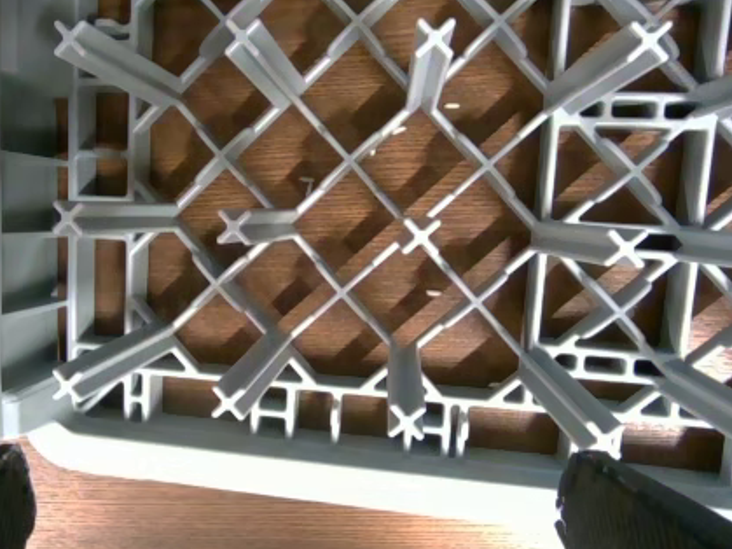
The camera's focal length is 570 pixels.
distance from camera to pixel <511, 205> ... 241 mm
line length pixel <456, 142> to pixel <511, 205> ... 34 mm
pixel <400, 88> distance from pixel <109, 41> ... 121 mm
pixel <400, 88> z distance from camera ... 245 mm
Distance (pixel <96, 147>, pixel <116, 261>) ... 53 mm
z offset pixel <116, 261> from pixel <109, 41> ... 85 mm
